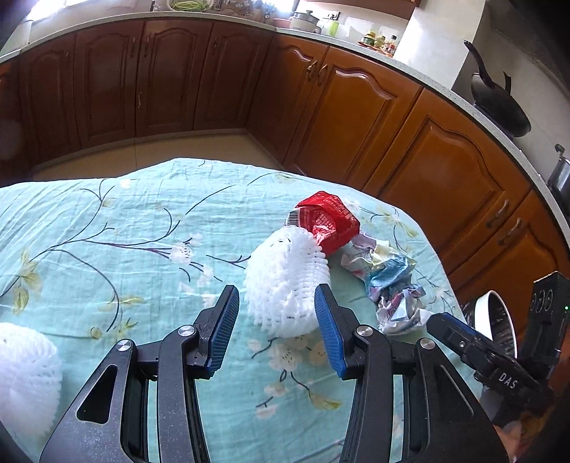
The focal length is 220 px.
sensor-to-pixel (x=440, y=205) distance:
0.535 m
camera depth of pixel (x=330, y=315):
0.090 m
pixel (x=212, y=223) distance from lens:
0.213 m
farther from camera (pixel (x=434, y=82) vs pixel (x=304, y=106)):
pixel (x=304, y=106)
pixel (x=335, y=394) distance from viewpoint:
0.137 m
